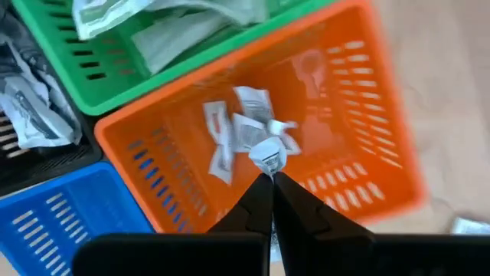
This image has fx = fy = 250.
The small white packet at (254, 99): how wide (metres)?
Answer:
0.020 metres
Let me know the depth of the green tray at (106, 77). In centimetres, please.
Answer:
14.8 centimetres
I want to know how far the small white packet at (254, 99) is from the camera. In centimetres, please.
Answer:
16.4 centimetres
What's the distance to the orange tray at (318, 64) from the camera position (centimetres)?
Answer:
16.6 centimetres
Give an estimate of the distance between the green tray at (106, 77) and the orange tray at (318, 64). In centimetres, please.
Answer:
13.5 centimetres
